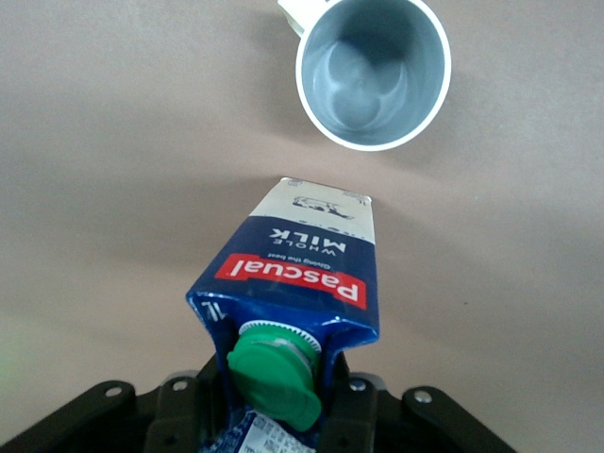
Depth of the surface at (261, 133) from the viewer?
30.3 centimetres
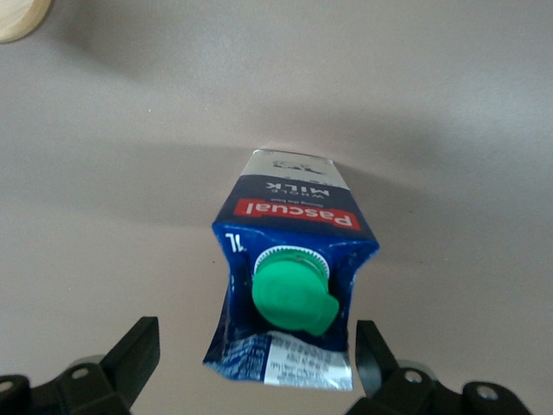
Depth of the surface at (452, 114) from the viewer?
30.0 centimetres
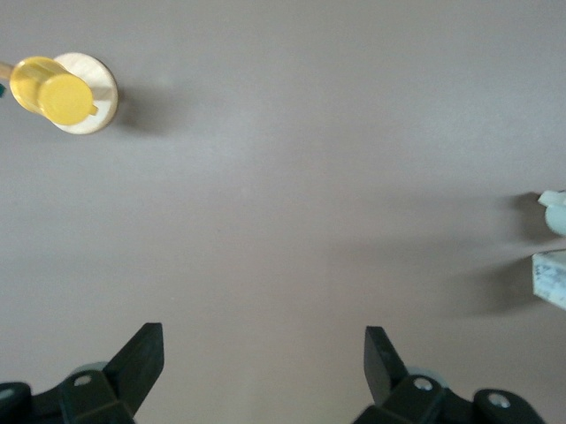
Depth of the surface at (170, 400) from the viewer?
65.3 centimetres
